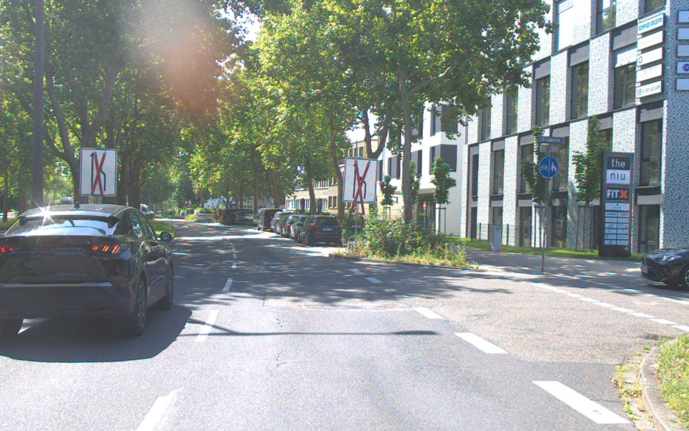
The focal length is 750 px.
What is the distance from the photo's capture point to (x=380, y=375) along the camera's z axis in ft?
24.1

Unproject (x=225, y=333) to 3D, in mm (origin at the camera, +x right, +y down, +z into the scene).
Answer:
(-1573, 1476, 9772)

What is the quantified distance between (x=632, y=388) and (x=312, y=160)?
2047 inches

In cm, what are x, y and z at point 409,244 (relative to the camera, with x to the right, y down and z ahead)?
(224, 97, 2609)

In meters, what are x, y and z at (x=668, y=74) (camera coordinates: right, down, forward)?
(13.71, -5.68, 32.13)

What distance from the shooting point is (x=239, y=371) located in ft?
24.4

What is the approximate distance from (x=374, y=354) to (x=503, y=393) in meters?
2.19

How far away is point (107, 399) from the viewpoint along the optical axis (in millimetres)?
6159

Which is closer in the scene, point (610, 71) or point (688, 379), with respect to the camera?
point (688, 379)

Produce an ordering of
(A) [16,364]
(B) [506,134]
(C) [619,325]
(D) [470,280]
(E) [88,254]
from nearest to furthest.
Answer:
(A) [16,364] → (E) [88,254] → (C) [619,325] → (D) [470,280] → (B) [506,134]

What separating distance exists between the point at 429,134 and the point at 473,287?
47098 millimetres

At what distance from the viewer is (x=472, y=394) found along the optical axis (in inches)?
260

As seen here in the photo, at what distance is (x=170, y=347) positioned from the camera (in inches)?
337

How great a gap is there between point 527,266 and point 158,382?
18.0 meters

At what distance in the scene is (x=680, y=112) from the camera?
32.0 m

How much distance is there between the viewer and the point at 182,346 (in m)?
8.67

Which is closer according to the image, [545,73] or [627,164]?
[627,164]

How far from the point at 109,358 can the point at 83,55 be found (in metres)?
15.7

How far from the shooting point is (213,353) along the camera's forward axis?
8.32 m

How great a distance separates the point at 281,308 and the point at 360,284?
4.67 metres

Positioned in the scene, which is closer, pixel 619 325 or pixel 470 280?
pixel 619 325

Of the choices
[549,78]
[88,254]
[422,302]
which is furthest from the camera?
[549,78]

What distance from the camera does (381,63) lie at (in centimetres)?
3134
